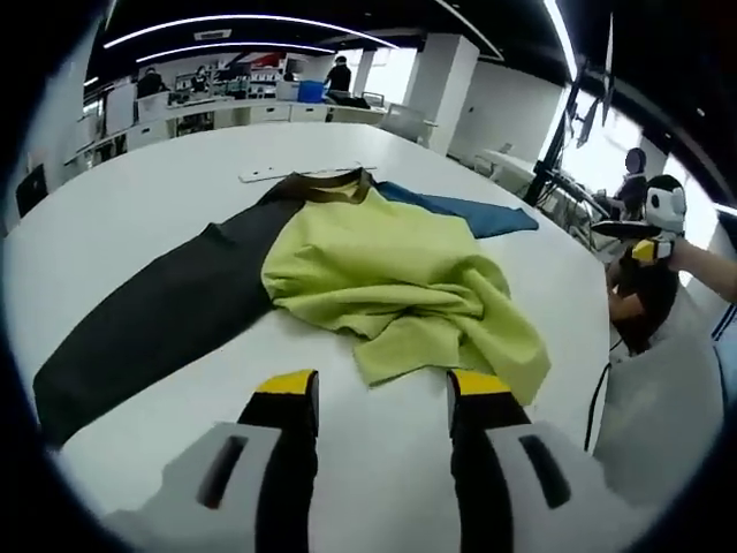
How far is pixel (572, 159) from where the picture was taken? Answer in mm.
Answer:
2776 mm
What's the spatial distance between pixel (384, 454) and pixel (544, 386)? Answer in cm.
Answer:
16 cm
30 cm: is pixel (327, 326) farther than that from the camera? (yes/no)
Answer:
No
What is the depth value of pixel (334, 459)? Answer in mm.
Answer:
107 mm
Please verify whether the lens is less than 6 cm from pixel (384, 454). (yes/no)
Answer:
No
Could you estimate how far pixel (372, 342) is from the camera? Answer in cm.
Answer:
17 cm
